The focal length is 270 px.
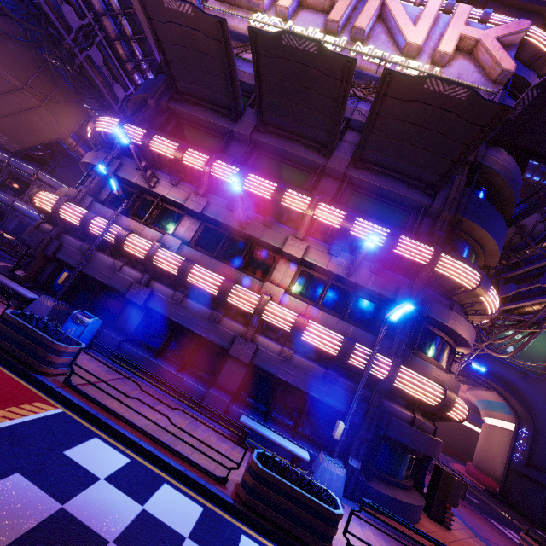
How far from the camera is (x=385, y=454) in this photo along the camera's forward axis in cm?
1027

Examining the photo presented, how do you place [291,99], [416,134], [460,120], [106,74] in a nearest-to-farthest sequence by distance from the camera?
[460,120] → [416,134] → [291,99] → [106,74]

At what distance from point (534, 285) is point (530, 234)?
3.54 m

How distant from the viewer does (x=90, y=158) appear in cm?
1374

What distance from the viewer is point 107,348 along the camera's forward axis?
7.20m

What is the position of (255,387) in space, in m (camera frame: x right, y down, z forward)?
(-0.70, 4.60, 10.95)

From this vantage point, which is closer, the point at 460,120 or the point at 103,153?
the point at 460,120

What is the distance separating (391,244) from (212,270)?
7.37m

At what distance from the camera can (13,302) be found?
11.2 m

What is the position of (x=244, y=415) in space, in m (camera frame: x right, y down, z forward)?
(-0.98, 4.92, 9.41)

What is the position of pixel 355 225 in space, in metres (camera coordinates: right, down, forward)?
(3.32, -1.91, 11.01)

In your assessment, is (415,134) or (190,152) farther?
(190,152)

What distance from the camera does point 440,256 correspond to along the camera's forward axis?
10523 millimetres

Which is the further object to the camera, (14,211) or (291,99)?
(14,211)

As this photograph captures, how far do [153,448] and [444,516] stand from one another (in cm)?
1253

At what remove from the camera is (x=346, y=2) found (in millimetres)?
13367

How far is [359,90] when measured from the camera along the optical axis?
1341 centimetres

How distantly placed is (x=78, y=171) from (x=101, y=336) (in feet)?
117

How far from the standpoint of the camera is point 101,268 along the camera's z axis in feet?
39.1

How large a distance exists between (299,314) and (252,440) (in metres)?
4.79

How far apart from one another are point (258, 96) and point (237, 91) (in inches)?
49.2

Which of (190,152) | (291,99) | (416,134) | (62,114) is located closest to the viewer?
(416,134)

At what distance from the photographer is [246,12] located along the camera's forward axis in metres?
14.5
